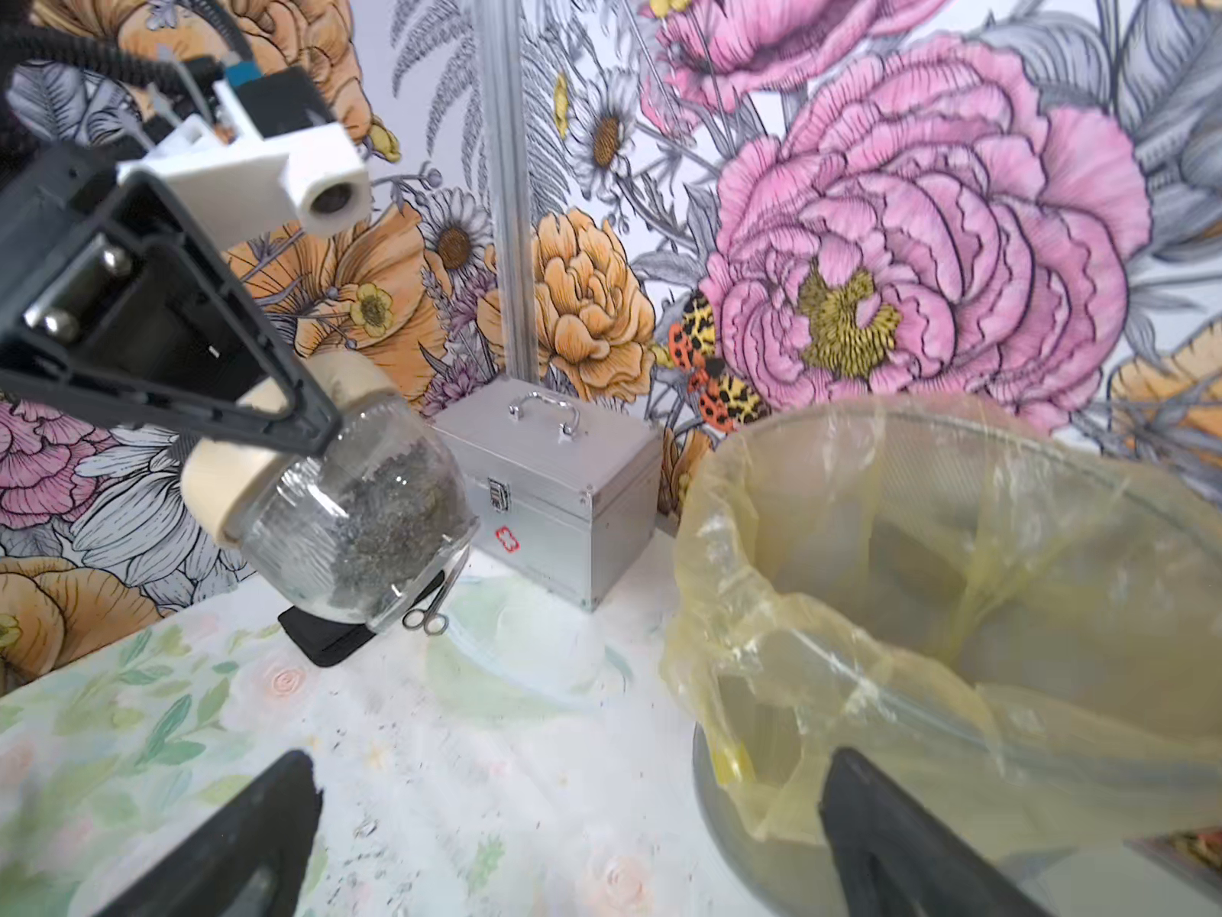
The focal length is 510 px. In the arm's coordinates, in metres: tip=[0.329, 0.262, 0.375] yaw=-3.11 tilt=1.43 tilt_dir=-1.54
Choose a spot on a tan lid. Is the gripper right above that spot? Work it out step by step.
Tan lid: pixel (227, 472)
Where the gripper would land: below the picture
Gap right in the picture ≈ -0.118 m
Gap up in the picture ≈ 0.097 m
Picture right, in the arm's axes = (cos(yaw), sin(yaw)) = (cos(-3.11), sin(-3.11)) = (-1.000, -0.032)
Picture up, in the arm's axes = (-sin(yaw), cos(yaw)) = (0.032, -1.000)
Move = gap right * picture right + gap up * picture up = -0.118 * (-1.000, -0.032) + 0.097 * (0.032, -1.000) = (0.121, -0.093) m
Target = tip + move = (0.329, 0.262) + (0.121, -0.093) = (0.450, 0.169) m
Length of the move = sqrt(0.121^2 + (-0.093)^2) = 0.153 m
Lined up (within 0.02 m)? 0.153 >= 0.02, so no
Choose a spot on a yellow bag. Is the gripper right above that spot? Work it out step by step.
Yellow bag: pixel (966, 600)
Where the gripper would land: below the picture
Gap right in the picture ≈ 0.274 m
Gap up in the picture ≈ 0.202 m
Picture right, in the arm's axes = (cos(yaw), sin(yaw)) = (cos(-3.11), sin(-3.11)) = (-1.000, -0.032)
Picture up, in the arm's axes = (-sin(yaw), cos(yaw)) = (0.032, -1.000)
Move = gap right * picture right + gap up * picture up = 0.274 * (-1.000, -0.032) + 0.202 * (0.032, -1.000) = (-0.268, -0.211) m
Target = tip + move = (0.329, 0.262) + (-0.268, -0.211) = (0.061, 0.051) m
Length of the move = sqrt((-0.268)^2 + (-0.211)^2) = 0.341 m
Lined up (within 0.02 m)? 0.341 >= 0.02, so no
